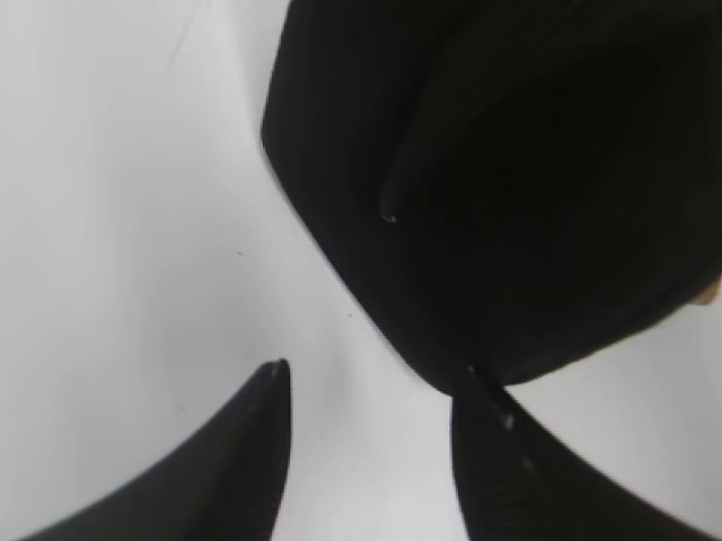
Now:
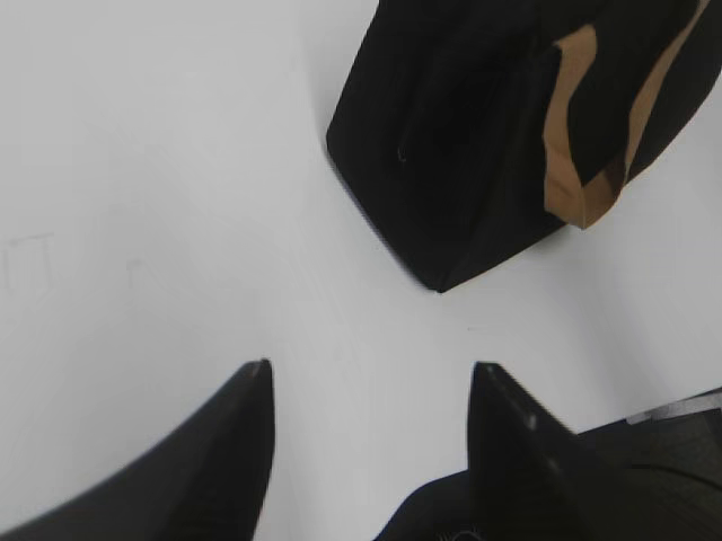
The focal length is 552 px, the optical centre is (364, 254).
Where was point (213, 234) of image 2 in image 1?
[17, 280]
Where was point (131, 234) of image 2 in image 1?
out of view
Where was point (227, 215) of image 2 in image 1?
[37, 241]
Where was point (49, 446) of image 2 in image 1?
out of view
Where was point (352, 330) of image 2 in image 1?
hidden
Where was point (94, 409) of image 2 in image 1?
out of view
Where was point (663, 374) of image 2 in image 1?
out of view
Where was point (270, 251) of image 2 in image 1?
[118, 301]
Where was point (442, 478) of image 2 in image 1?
out of view
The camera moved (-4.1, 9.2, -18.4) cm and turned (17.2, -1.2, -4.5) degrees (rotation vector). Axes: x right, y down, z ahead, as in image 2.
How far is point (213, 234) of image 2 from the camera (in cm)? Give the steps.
In image 1: (17, 280)
Lens distortion: small
Corrected for the turn = (17, 280) rotated by (-17.2, 1.2, 4.5) degrees = (7, 423)
Parallax in x = 7 − 213 = -206 px
Pixels from centre = 7 − 364 = -357 px
Depth = (focal length × move right − pixels from centre × move ahead) / parallax = (552 × (-4.1) − (-357) × (-18.4)) / (-206) = (-2263.2 − 6568.8) / (-206) = -8832 / (-206) = 42.9 cm
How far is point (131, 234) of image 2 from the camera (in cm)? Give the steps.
In image 1: out of view, so can't triangulate
Depth by eye ≈ 42.7 cm
